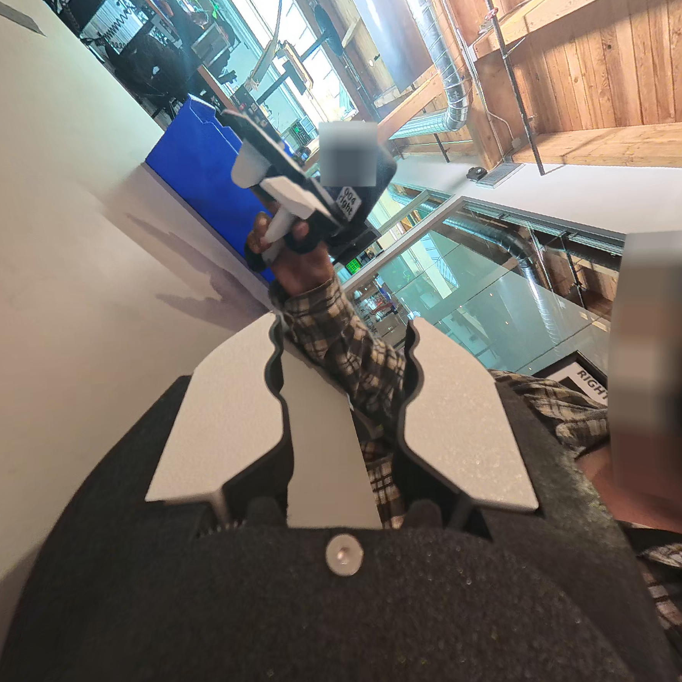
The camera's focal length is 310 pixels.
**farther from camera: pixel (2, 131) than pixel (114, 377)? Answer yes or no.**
yes

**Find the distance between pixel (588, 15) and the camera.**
237.9cm

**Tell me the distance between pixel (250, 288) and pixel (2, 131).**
25.5cm

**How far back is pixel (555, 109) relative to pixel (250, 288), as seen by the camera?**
277.7cm

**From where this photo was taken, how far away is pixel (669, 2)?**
194.6cm

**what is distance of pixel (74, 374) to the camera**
16.1cm

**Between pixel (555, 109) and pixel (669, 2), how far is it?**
130.9cm

